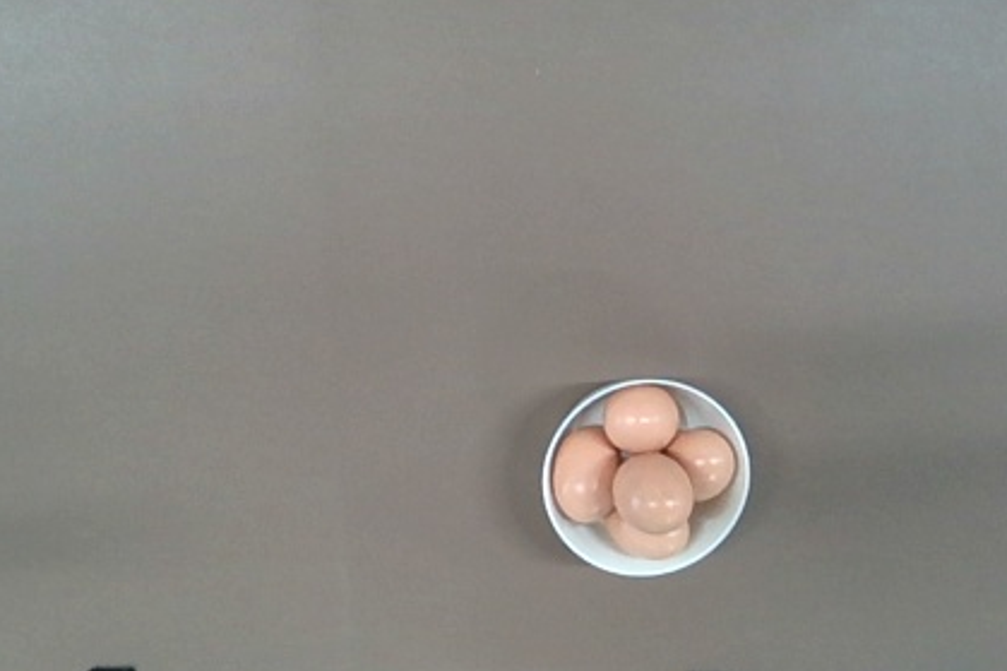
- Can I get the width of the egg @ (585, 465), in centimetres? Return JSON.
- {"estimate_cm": 3.4}
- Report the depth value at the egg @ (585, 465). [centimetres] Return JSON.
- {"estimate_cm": 52.8}
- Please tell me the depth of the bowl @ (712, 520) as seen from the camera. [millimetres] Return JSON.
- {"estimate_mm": 540}
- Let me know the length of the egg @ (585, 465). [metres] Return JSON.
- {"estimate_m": 0.055}
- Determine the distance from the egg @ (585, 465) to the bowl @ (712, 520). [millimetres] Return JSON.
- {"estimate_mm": 83}
